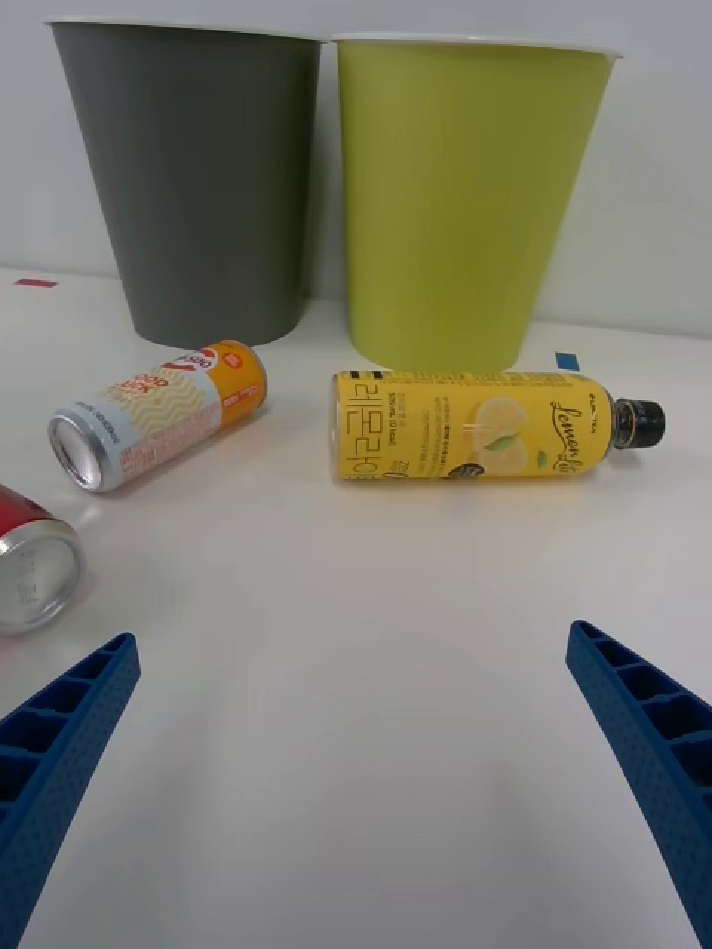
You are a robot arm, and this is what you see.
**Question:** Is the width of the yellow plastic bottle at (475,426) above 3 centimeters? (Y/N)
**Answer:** Y

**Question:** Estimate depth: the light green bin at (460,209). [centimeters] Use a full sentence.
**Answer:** The light green bin at (460,209) has a depth from the camera of 39.9 centimeters.

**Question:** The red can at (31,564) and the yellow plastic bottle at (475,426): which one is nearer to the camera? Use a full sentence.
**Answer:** Measured from the camera, the closer of the red can at (31,564) and the yellow plastic bottle at (475,426) is the red can.

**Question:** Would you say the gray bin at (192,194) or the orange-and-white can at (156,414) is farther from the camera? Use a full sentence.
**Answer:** Of the gray bin at (192,194) and the orange-and-white can at (156,414), the one farther from the camera is the gray bin.

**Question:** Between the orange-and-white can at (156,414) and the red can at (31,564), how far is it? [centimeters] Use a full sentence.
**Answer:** Between the red can at (31,564) and the orange-and-white can at (156,414), the distance is 11.8 centimeters.

